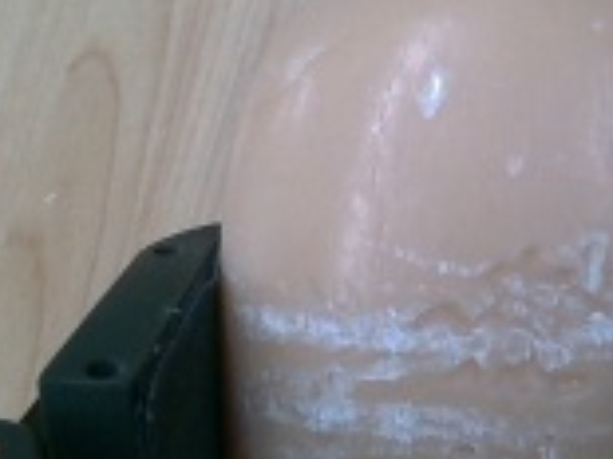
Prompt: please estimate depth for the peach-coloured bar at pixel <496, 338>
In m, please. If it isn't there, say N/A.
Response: 0.069 m

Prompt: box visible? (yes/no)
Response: no

